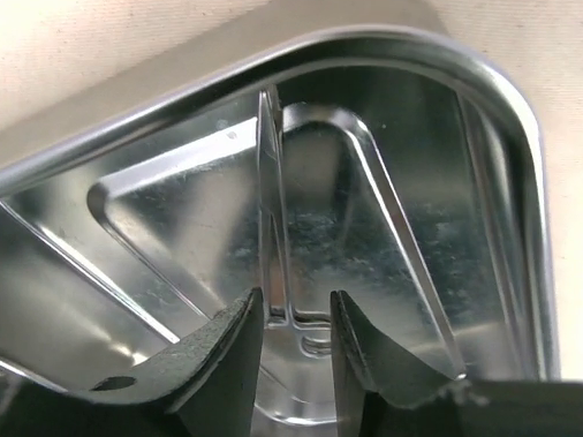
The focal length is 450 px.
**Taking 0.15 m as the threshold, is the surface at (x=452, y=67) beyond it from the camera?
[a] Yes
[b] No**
[b]

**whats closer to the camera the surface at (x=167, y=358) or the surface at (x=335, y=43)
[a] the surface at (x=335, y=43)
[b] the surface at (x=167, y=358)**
[a]

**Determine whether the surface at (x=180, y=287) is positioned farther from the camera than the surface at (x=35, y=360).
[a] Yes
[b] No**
[a]

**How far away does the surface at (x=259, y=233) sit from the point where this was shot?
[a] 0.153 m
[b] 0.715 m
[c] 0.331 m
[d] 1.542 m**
[a]

